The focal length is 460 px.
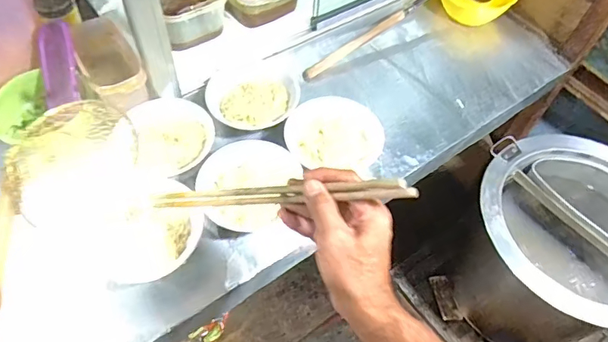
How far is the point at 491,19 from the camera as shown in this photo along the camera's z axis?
1.011 m

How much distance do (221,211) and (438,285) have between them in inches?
28.20

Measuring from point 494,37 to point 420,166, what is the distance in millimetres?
401

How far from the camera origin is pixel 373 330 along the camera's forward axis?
396mm

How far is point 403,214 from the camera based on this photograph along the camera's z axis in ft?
4.104

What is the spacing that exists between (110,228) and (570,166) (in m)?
0.908

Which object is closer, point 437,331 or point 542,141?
point 542,141

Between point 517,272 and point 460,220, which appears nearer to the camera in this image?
point 517,272

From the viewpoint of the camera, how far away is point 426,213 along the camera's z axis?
1236 millimetres

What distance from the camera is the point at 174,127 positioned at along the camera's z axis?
73.6 cm

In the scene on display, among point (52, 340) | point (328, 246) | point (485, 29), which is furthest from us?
point (485, 29)

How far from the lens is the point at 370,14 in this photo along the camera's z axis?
0.952m

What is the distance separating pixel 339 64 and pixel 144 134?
1.351ft

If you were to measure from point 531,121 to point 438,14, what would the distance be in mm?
351

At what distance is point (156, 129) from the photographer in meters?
0.726

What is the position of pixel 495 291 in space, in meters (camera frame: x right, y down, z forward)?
(0.480, 0.302, 1.144)

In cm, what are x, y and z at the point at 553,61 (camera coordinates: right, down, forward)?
(50.4, -22.1, 92.3)

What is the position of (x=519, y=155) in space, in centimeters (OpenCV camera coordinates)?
(45.9, -3.3, 97.5)

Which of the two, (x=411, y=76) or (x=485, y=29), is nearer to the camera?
(x=411, y=76)

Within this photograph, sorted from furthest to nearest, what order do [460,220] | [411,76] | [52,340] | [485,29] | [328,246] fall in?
1. [460,220]
2. [485,29]
3. [411,76]
4. [52,340]
5. [328,246]

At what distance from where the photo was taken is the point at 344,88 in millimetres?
878

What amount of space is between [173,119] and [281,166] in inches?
7.66

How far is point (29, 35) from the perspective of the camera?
0.782 meters
